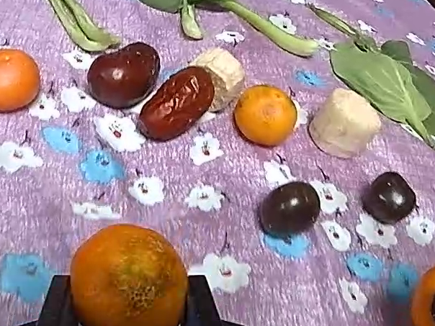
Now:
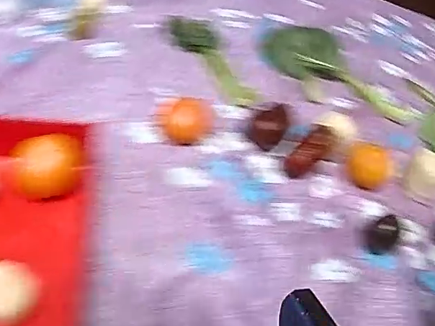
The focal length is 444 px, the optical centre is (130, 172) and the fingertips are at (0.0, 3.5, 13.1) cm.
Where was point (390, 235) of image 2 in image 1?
[302, 211]
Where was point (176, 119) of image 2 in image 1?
out of view
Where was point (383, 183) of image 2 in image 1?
[287, 137]
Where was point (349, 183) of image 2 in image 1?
[239, 140]
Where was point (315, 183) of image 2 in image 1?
[191, 144]
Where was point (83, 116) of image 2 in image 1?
out of view
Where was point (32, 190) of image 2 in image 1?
out of view
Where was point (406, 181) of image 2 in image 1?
[319, 131]
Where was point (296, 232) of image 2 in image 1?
[163, 220]
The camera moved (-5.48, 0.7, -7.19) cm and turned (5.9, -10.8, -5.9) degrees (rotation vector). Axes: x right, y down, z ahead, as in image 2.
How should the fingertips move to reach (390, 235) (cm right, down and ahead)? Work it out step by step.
Match in image 1: (302, 211)
Lens distortion: too large to triangulate
Depth by eye: about 23.7 cm
Right of the camera: about 16.0 cm
Down from the camera: about 3.9 cm
Offset = (right, down, depth) - fingertips = (16.0, 3.9, 23.7) - (0.0, 3.5, 13.1) = (16.0, 0.4, 10.6) cm
Would the fingertips close on that exact spot? no
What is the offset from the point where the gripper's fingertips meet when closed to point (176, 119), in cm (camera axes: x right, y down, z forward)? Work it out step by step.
Match in image 1: out of view, so can't triangulate
Depth by eye: about 29.4 cm
Right of the camera = (x - centre x) * depth / focal length = (176 - 130) * 29.4 / 444 = 3.0 cm
Down from the camera = (y - centre y) * depth / focal length = (119 - 172) * 29.4 / 444 = -3.5 cm
Offset = (right, down, depth) - fingertips = (3.0, -3.5, 29.4) - (0.0, 3.5, 13.1) = (3.0, -7.0, 16.3) cm
Would the fingertips close on that exact spot? no
